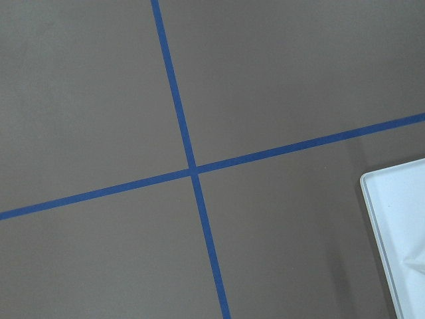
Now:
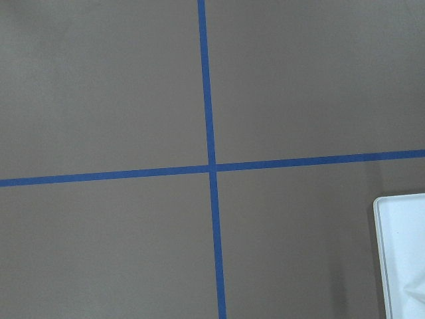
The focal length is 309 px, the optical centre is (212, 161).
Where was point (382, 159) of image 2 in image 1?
[362, 134]
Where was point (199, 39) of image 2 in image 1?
[159, 42]
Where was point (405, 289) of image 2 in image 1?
[405, 261]
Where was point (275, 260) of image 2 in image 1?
[270, 253]
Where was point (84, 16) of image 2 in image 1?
[40, 38]
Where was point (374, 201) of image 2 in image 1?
[361, 178]
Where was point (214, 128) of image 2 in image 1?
[188, 130]
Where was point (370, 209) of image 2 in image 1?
[357, 187]
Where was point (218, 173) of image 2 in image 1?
[199, 175]
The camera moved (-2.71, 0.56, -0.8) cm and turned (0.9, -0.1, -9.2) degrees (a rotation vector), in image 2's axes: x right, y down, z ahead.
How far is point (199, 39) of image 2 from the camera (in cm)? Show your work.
Match in image 1: (159, 42)
Lens distortion: small
Without the rotation = (159, 42) rotated by (-0.9, 0.1, 9.2) degrees = (179, 41)
Shift in x = 179 - 199 = -20 px
Pixels from centre = 179 - 212 = -33 px
Depth = (focal length × move right - pixels from centre × move ahead) / shift = (309 × (-2.71) - (-33) × (-0.8)) / (-20) = (-837.39 - 26.4) / (-20) = -863.79 / (-20) = 43.2 cm
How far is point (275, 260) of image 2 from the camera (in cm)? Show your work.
Match in image 1: (270, 253)
Lens distortion: small
Without the rotation = (270, 253) rotated by (-0.9, 0.1, 9.2) degrees = (255, 267)
Shift in x = 255 - 275 = -20 px
Pixels from centre = 255 - 212 = 43 px
Depth = (focal length × move right - pixels from centre × move ahead) / shift = (309 × (-2.71) - 43 × (-0.8)) / (-20) = (-837.39 - (-34.4)) / (-20) = -802.99 / (-20) = 40.1 cm
